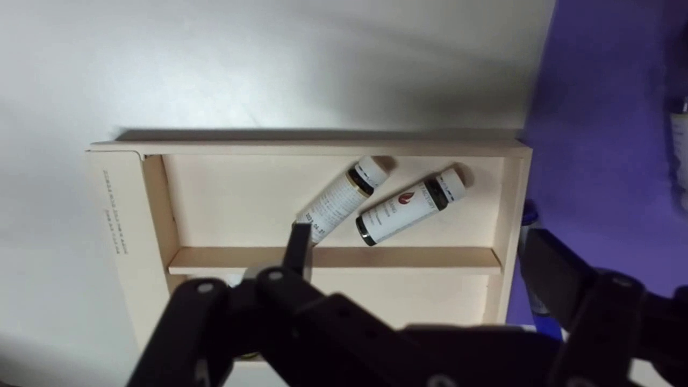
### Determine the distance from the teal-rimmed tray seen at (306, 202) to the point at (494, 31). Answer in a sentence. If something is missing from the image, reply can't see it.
can't see it

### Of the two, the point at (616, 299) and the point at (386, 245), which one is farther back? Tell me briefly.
The point at (386, 245), I'd say.

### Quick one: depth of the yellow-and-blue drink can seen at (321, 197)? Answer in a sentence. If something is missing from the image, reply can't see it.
can't see it

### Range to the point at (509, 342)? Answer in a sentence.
That's 4 in.

